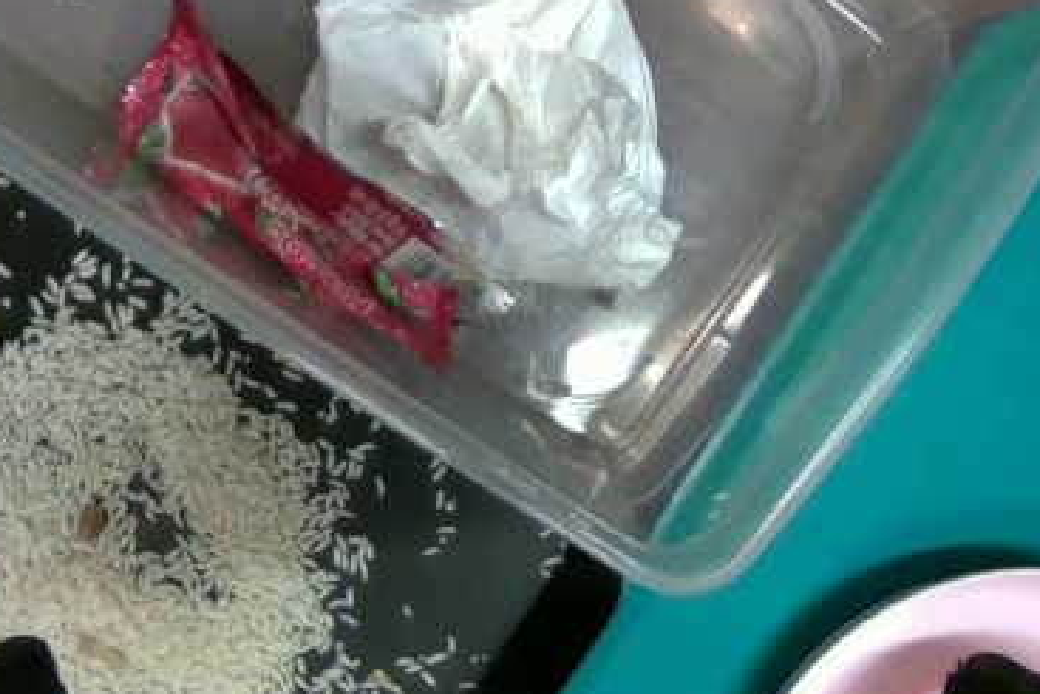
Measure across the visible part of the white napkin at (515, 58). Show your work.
Physical size ≈ 9.2 cm
Endpoints: (322, 41), (647, 70)
Apparent size = √((647 − 322)² + (70 − 41)²) = 326 px
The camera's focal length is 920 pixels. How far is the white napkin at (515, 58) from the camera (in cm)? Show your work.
Depth = focal length × physical size ÷ apparent size = 920 × 9.2 ÷ 326 = 26.0 cm
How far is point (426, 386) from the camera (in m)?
0.241
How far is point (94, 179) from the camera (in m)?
0.202
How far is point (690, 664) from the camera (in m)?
0.306
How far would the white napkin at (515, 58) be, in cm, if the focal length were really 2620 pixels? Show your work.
Depth = focal length × physical size ÷ apparent size = 2620 × 9.2 ÷ 326 = 73.9 cm
